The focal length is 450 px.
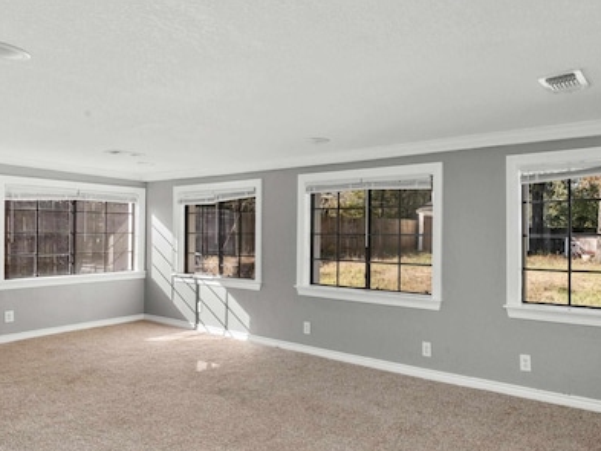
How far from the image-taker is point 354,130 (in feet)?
12.7

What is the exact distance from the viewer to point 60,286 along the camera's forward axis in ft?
21.6

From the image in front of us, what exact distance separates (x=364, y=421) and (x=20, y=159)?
5.19 m

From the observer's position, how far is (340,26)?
1960 mm

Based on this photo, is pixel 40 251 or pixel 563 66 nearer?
pixel 563 66

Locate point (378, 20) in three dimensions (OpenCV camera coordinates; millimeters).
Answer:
(332, -848, 1879)

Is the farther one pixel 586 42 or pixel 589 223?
pixel 589 223

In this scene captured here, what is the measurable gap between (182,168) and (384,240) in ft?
10.4

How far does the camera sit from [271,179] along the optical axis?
566 cm

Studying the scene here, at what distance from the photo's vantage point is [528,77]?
7.91ft

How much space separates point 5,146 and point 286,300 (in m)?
3.29

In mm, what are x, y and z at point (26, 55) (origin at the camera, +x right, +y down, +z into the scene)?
(-1325, -837, 2542)

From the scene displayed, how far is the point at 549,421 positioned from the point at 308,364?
2.42 m

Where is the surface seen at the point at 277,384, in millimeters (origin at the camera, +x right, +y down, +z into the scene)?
(-185, 1448, 4185)

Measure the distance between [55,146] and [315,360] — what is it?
3.45m

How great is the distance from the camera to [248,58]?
241 centimetres

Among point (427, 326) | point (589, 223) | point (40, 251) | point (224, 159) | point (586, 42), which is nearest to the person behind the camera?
point (586, 42)

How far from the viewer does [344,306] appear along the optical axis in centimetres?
488

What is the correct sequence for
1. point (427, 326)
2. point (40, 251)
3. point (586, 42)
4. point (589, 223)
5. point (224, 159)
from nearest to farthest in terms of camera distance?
point (586, 42) < point (589, 223) < point (427, 326) < point (224, 159) < point (40, 251)

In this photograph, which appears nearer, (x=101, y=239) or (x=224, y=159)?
(x=224, y=159)

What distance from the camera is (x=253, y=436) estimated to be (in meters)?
3.14

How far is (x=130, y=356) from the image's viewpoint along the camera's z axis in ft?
17.3

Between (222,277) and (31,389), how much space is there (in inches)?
96.2
